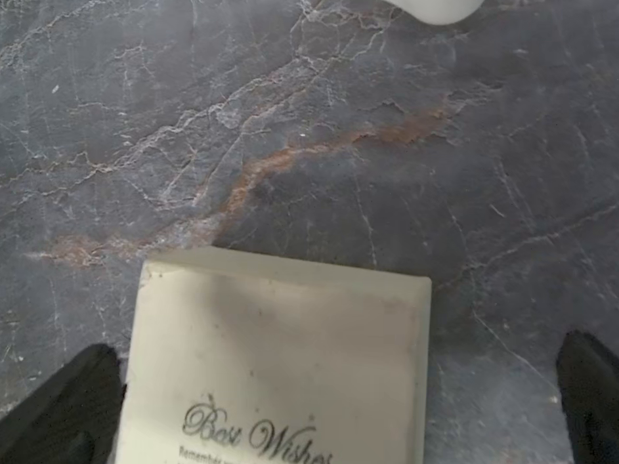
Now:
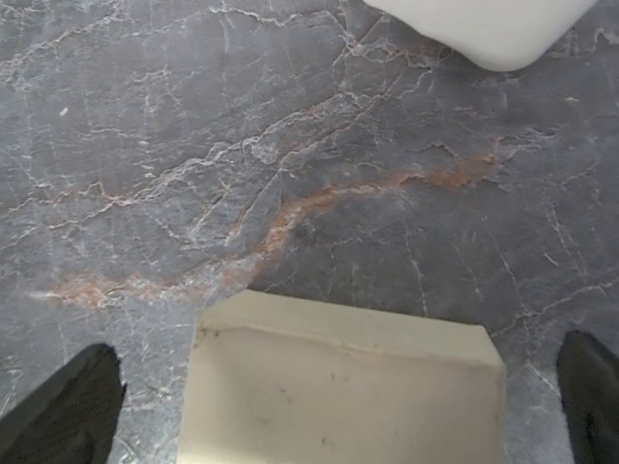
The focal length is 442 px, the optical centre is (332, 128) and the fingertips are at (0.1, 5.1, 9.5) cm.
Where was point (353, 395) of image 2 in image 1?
[278, 330]
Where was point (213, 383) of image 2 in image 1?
[156, 320]
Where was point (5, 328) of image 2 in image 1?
[6, 285]
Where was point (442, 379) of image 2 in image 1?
[360, 314]
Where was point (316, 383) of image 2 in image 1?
[245, 319]
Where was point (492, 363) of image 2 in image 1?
[408, 299]
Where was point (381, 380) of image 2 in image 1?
[304, 316]
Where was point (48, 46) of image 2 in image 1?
[42, 31]
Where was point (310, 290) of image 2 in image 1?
[269, 246]
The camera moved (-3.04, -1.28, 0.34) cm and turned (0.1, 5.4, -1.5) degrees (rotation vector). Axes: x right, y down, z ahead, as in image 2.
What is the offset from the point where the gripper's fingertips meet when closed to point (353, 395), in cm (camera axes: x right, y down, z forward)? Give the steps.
Match in image 1: (278, 330)
Lens distortion: small
Corrected for the turn = (278, 330) rotated by (-0.1, -5.4, 1.5) degrees = (230, 332)
Disparity in x = 230 - 353 = -123 px
Pixels from centre = 230 - 332 = -102 px
Depth = (focal length · move right - pixels from centre · move ahead) / disparity = (442 · (-3.04) - (-102) · 0.34) / (-123) = (-1343.68 - (-34.68)) / (-123) = -1309 / (-123) = 10.6 cm
Right of the camera ≈ 0.5 cm
Down from the camera ≈ 5.9 cm
Offset = (right, down, depth) - fingertips = (0.5, 5.9, 10.6) - (0.1, 5.1, 9.5) = (0.4, 0.8, 1.1) cm
Between the fingers? maybe
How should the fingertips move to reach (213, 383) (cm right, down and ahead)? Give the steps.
Match in image 1: (156, 320)
Lens distortion: small
Corrected for the turn = (156, 320) rotated by (-0.1, -5.4, 1.5) degrees = (100, 324)
Disparity in x = 100 - 213 = -113 px
Pixels from centre = 100 - 332 = -232 px
Depth = (focal length · move right - pixels from centre · move ahead) / disparity = (442 · (-3.04) - (-232) · 0.34) / (-113) = (-1343.68 - (-78.88)) / (-113) = -1264.8 / (-113) = 11.2 cm
Right of the camera ≈ -3.0 cm
Down from the camera ≈ 6.0 cm
Offset = (right, down, depth) - fingertips = (-3.0, 6.0, 11.2) - (0.1, 5.1, 9.5) = (-3.1, 0.9, 1.7) cm
Between the fingers? maybe
